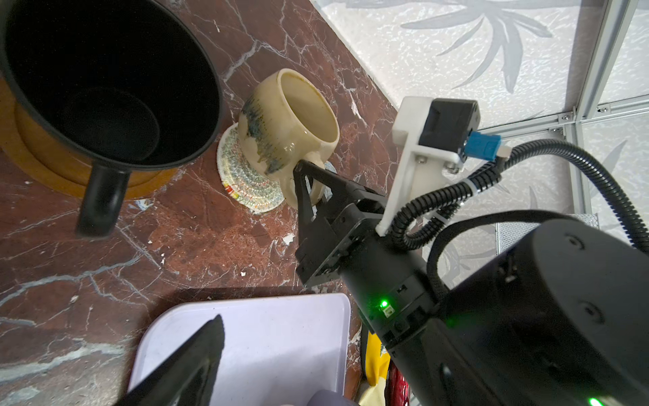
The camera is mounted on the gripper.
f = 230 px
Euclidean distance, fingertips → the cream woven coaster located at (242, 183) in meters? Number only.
0.214
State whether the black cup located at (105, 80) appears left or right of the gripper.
left
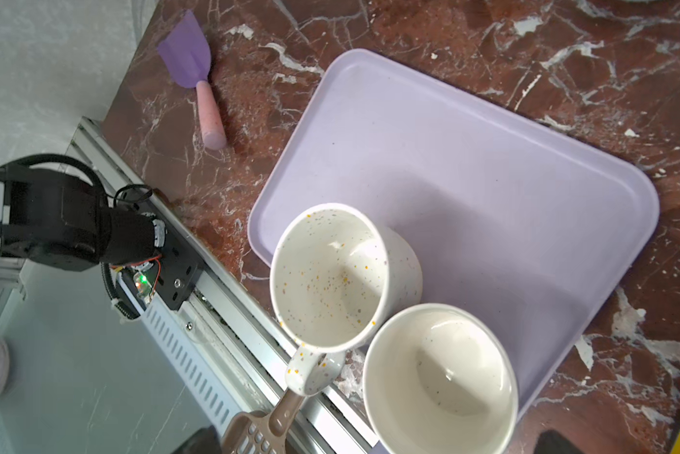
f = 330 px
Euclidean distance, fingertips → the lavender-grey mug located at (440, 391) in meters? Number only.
0.179
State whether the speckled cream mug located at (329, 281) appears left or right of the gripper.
left
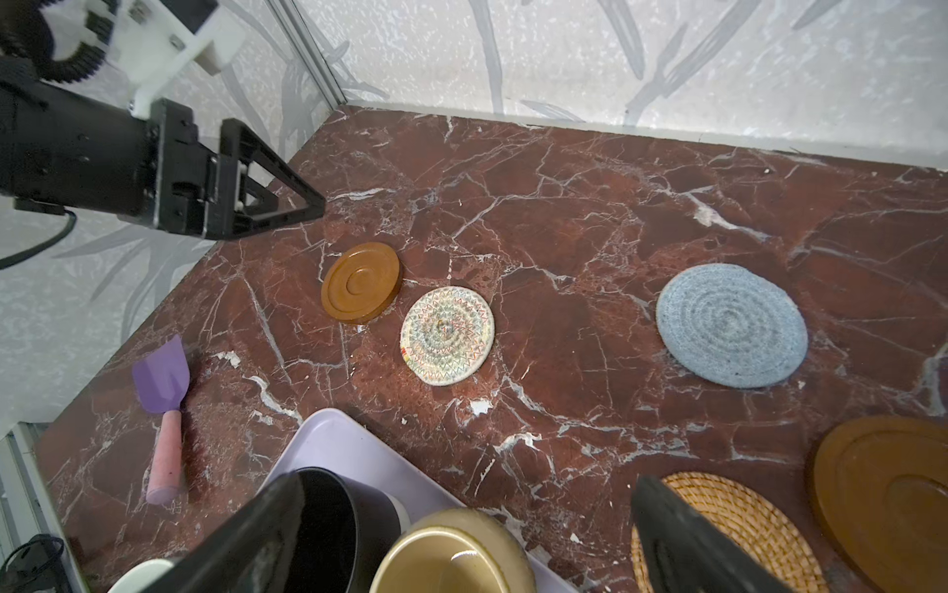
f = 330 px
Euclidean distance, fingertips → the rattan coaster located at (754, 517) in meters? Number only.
0.253
